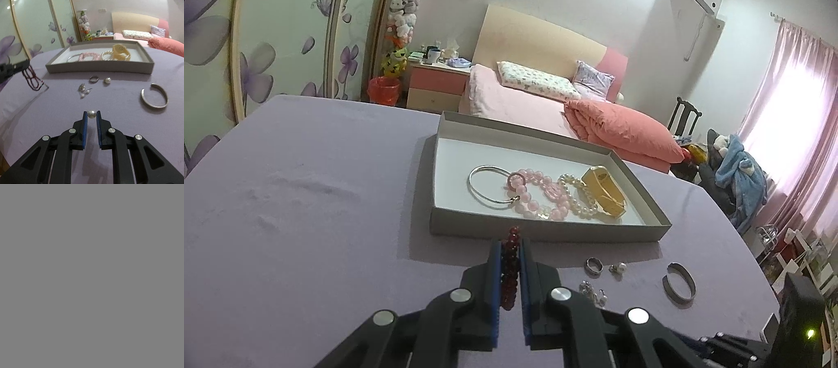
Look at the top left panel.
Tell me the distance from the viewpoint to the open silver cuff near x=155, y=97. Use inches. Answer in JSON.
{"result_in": 5.7}
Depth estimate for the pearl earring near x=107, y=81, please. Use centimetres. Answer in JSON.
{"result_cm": 19.0}
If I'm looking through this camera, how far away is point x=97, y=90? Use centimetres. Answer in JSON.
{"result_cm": 18.6}
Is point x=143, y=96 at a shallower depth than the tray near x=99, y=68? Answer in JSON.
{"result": true}
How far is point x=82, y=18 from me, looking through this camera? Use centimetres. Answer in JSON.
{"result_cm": 144.1}
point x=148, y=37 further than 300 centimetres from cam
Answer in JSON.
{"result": false}
